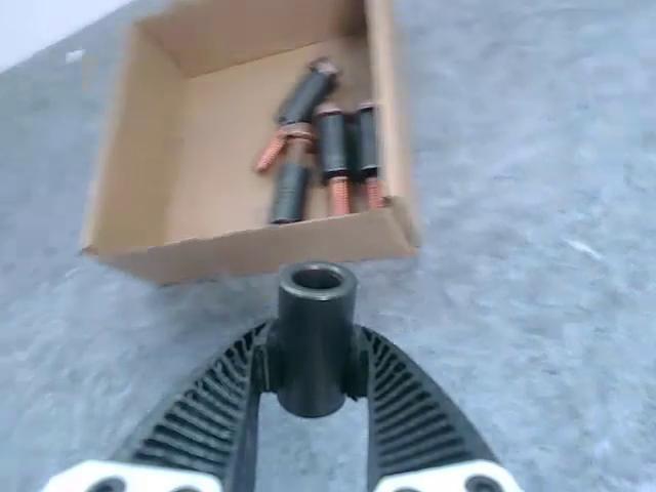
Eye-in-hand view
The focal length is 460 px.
Question: What is the true length of the black sleeve at (310, 328), not its size in pixels? (Unit: m)
Answer: Approx. 0.040 m

Question: teleop here, will the black sleeve at (310, 328) fit between the pads at 0.03 m open?
Answer: Yes

Question: Where along the depth axis is the black sleeve at (310, 328), counting from the camera? (Unit: m)
Answer: Approx. 0.108 m

